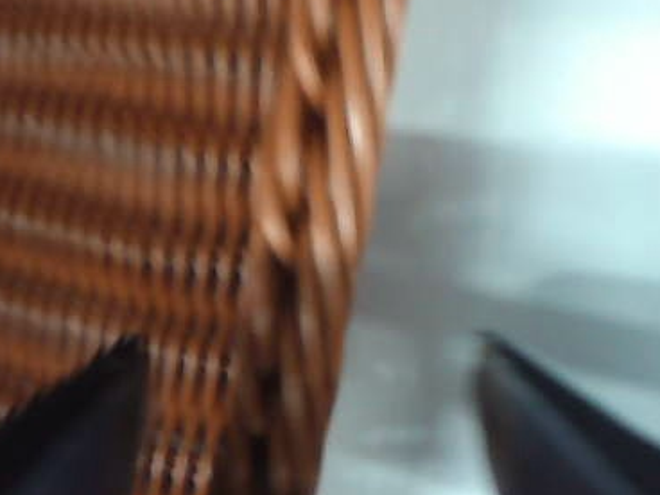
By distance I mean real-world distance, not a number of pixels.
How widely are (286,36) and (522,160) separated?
0.06 meters

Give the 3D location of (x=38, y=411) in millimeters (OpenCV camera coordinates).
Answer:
(-36, 20, 101)

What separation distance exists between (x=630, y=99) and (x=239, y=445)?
0.10 meters

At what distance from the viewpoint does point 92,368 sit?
0.11m

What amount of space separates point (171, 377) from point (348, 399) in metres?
0.04

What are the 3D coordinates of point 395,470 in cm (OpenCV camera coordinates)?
(1.4, 4.7, 17.5)

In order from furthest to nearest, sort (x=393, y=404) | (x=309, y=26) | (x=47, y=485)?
(x=393, y=404), (x=309, y=26), (x=47, y=485)

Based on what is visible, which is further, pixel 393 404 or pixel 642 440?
pixel 393 404

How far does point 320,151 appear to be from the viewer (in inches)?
4.74

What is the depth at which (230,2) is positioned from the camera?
182mm

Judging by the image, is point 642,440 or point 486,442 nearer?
point 642,440

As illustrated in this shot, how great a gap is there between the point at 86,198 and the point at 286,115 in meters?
0.09

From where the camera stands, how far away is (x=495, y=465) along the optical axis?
0.399 ft

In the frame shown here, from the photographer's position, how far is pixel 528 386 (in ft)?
0.36

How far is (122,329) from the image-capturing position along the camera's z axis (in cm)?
18.9

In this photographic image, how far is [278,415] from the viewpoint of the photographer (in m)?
0.12

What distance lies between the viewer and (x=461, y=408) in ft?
0.56

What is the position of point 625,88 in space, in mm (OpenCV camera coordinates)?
(57, -31, 156)

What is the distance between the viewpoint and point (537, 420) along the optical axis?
0.343ft

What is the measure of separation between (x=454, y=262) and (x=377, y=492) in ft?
0.17

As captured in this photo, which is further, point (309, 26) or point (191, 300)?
point (191, 300)

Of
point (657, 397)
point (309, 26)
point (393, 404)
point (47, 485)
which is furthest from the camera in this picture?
point (393, 404)
